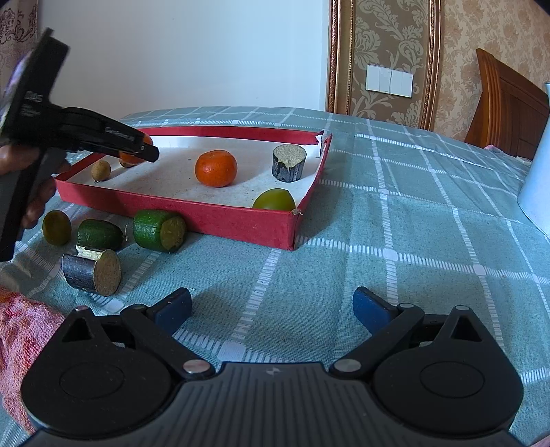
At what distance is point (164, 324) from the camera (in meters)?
0.10

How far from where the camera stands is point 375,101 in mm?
745

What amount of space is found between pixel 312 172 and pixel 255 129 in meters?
0.11

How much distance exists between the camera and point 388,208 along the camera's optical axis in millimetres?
244

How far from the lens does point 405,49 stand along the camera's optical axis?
62.1 centimetres

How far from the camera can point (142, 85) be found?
0.78 metres

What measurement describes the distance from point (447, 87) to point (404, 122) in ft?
0.91

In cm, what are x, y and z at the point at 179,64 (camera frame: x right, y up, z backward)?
(-33.7, 59.2, -74.5)

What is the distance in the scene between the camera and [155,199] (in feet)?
0.64

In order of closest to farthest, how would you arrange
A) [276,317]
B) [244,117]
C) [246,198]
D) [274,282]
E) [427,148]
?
[276,317]
[274,282]
[246,198]
[427,148]
[244,117]

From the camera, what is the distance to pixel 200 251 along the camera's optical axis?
7.68 inches

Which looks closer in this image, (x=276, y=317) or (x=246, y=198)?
(x=276, y=317)

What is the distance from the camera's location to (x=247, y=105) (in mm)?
848

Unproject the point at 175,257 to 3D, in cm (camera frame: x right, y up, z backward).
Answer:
(-7.6, -2.2, -18.9)

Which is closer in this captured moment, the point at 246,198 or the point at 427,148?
the point at 246,198

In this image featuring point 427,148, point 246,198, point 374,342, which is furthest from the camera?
point 427,148

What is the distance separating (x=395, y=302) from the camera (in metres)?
0.15

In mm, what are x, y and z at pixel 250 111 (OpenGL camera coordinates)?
(-54, 281, -573)

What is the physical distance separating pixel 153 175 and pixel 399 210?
292mm

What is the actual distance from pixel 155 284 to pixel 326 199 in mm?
177

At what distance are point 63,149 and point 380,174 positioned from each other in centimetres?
35.4

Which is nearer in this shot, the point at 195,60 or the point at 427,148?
the point at 427,148
